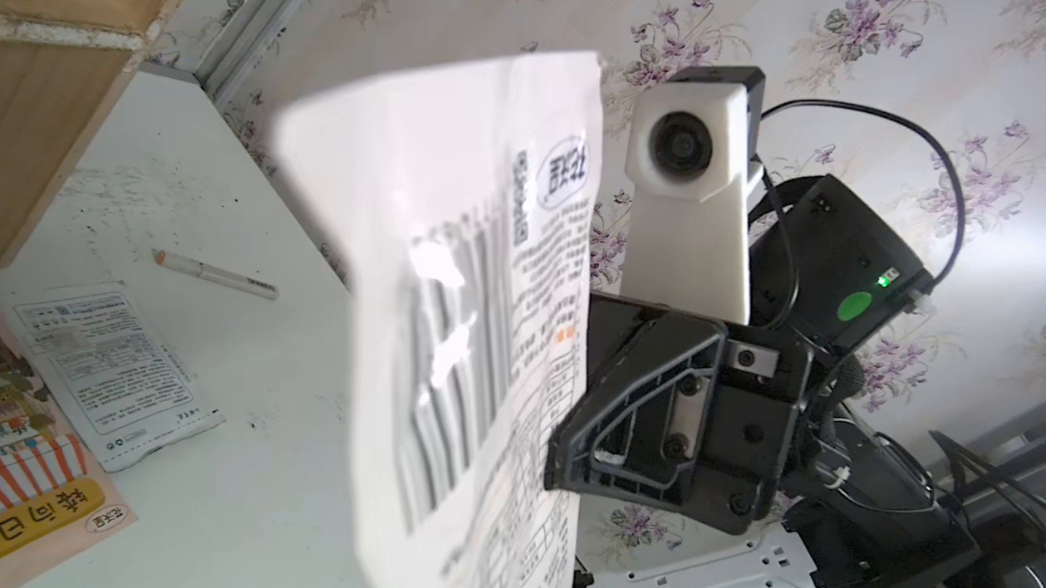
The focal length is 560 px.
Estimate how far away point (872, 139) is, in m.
0.681
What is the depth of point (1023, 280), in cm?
67.8
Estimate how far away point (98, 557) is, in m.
0.360
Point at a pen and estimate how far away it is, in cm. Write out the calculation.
Pixel: (169, 261)
Edges: (155, 255), (277, 294)
Size in pixels = sqrt((277 - 155)**2 + (294 - 255)**2) = 128 px
True size ~ 12.5 cm
Distance from the camera = focal length * true size / size in pixels = 560 * 12.5 / 128 = 54.7 cm
